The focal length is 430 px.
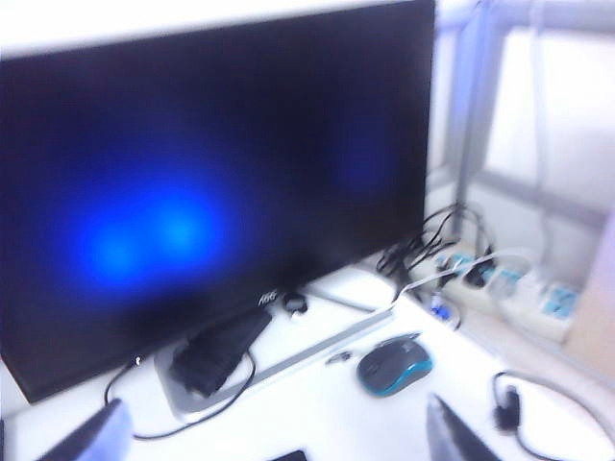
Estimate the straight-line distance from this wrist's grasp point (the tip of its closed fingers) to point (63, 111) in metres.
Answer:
0.35

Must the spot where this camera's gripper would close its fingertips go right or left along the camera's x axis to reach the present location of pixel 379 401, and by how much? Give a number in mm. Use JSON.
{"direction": "right", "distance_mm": 85}

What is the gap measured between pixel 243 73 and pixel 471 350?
44.6 centimetres

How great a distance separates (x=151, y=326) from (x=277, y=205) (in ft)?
0.64

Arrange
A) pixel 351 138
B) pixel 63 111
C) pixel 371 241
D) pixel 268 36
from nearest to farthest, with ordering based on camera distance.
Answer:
pixel 63 111 → pixel 268 36 → pixel 351 138 → pixel 371 241

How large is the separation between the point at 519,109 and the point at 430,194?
0.671ft

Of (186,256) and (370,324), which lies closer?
(186,256)

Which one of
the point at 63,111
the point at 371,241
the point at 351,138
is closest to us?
the point at 63,111

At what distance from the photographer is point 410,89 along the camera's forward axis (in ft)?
1.75

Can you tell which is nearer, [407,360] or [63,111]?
[63,111]

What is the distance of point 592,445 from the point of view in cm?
46.4

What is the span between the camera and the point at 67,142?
36.7 centimetres

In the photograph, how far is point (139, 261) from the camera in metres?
0.45

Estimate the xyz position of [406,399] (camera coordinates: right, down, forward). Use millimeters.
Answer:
(110, 201, 526)

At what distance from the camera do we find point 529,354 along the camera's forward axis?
640 mm

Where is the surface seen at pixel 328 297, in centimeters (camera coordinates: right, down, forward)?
(2.0, 10.3, 68.5)

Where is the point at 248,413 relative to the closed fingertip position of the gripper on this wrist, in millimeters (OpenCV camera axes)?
(-71, 179, 426)

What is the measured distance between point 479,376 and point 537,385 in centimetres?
11.2

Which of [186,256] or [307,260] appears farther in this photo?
[307,260]

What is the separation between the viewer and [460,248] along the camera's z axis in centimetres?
79.8

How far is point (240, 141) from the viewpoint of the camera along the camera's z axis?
44.7 centimetres

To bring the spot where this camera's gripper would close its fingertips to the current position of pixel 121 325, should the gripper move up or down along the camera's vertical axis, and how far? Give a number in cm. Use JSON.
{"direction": "down", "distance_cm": 6.2}

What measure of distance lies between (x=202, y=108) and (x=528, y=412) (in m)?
0.48

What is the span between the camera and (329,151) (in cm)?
51.1

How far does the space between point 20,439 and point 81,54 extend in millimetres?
444

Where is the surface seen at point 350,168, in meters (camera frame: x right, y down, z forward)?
(0.043, -0.078, 0.539)

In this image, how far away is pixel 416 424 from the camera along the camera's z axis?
0.50 m
